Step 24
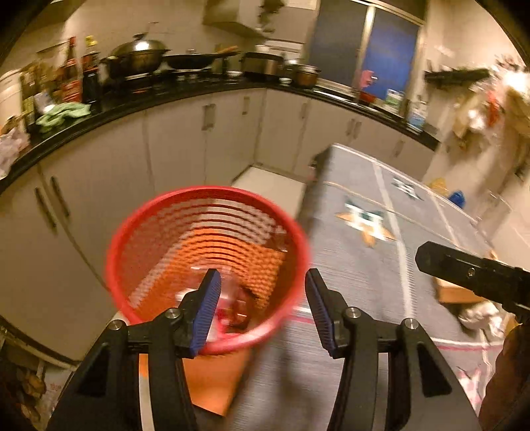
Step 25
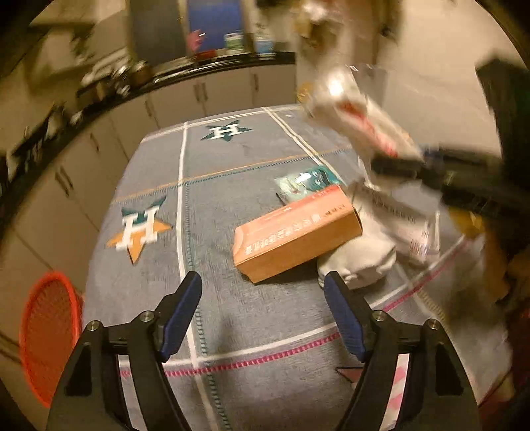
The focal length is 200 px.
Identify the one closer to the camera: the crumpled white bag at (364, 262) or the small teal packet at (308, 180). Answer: The crumpled white bag.
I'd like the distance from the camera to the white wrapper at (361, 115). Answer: 13.1cm.
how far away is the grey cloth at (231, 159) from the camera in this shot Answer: 31.7cm.
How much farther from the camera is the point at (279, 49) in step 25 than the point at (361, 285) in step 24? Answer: 108.9cm.
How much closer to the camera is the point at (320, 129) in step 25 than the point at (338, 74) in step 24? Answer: 115.5cm.
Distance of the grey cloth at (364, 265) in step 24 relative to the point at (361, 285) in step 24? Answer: 3.1cm.
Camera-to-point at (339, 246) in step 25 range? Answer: 14.5cm.
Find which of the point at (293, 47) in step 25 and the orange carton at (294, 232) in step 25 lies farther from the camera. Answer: The point at (293, 47) in step 25.
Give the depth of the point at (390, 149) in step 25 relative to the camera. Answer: 13.3cm.
